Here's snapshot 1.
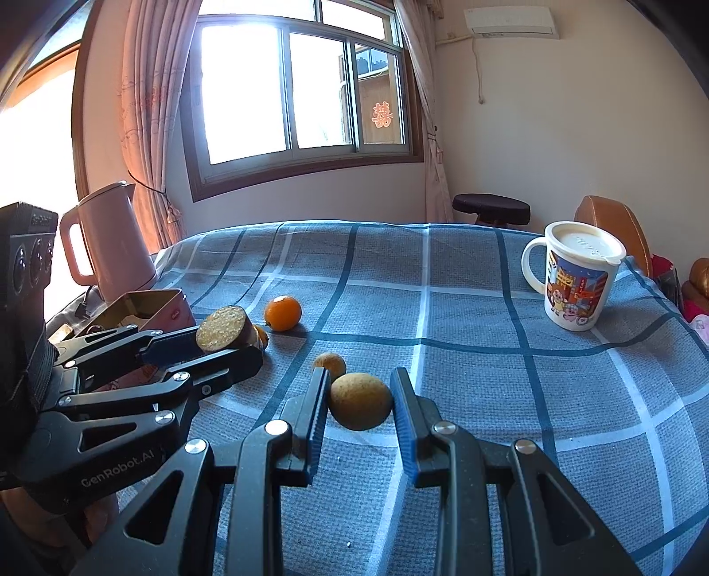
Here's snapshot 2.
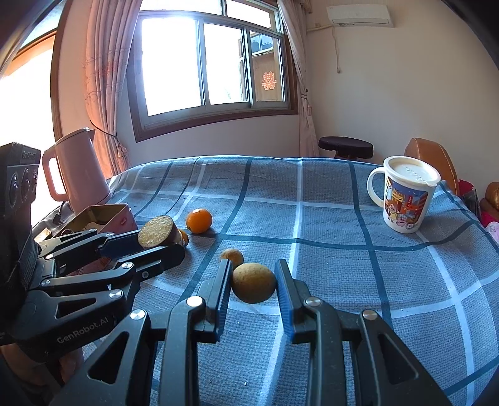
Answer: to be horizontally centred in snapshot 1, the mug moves left.
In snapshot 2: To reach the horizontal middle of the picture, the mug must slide left.
